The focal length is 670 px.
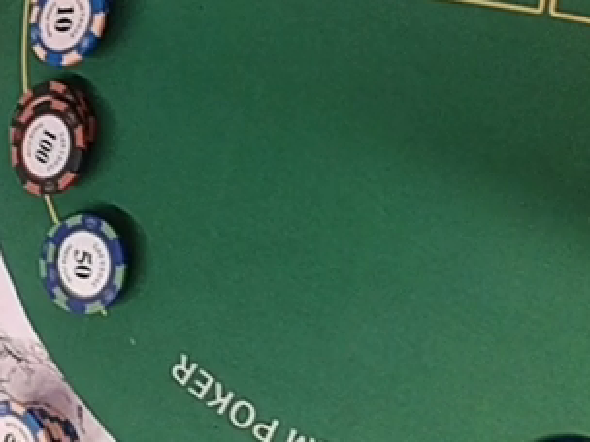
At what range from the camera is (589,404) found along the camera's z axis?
200 millimetres

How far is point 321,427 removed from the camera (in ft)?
0.761

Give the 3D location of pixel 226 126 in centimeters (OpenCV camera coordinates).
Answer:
(-2.6, -3.5, 24.8)

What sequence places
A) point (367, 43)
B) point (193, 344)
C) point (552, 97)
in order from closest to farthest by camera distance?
point (552, 97) → point (367, 43) → point (193, 344)

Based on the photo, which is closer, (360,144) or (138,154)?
(360,144)

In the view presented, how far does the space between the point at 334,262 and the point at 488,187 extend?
0.059 m

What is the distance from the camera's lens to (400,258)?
0.224 metres

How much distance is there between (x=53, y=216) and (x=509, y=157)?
0.187m

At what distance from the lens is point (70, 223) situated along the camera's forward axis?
0.260 m

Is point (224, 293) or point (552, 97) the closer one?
point (552, 97)

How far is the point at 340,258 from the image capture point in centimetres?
23.1

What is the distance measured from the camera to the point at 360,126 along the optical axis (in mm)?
230

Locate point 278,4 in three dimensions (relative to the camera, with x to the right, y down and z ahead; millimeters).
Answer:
(-6, -81, 242)

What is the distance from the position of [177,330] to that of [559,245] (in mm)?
143

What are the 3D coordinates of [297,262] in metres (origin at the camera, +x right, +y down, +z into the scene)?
(0.001, 0.015, 0.236)

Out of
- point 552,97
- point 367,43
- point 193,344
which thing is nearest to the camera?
point 552,97

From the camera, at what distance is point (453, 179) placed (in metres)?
0.218

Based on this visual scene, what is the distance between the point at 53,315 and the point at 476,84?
7.70 inches

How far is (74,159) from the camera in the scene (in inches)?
10.10

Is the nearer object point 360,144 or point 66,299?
point 360,144

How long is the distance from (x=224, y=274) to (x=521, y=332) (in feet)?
0.354

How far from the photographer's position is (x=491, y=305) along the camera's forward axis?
21.3 centimetres
